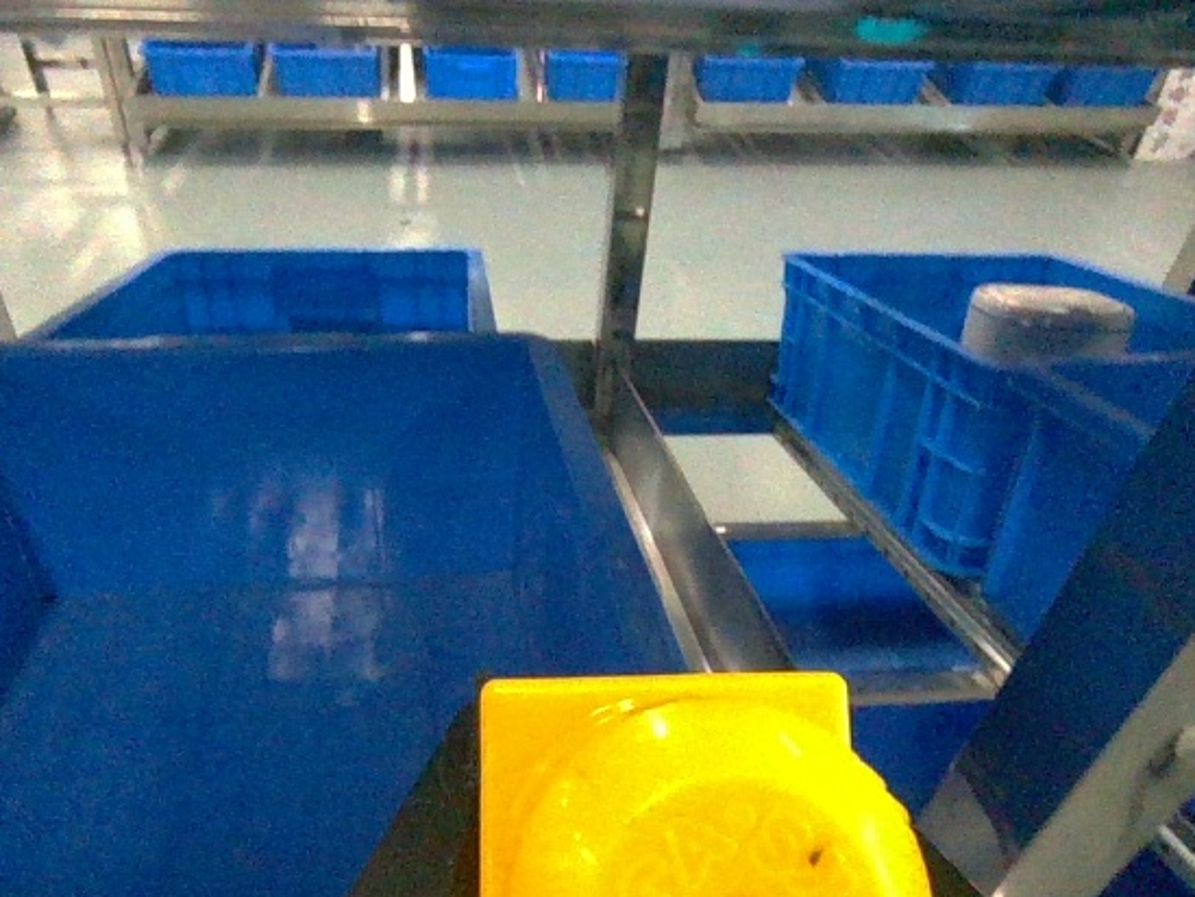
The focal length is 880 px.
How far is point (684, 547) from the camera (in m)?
0.700
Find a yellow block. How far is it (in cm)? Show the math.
Pixel: (704, 869)
Edge pixels: (482, 858), (924, 858)
Size in pixels = 924 - 482 = 442 px
Real size ≈ 3.3 cm
Distance from the camera = focal length · real size / size in pixels = 880 · 3.3 / 442 = 6.6 cm
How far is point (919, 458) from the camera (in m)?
0.690
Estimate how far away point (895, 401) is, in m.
0.730
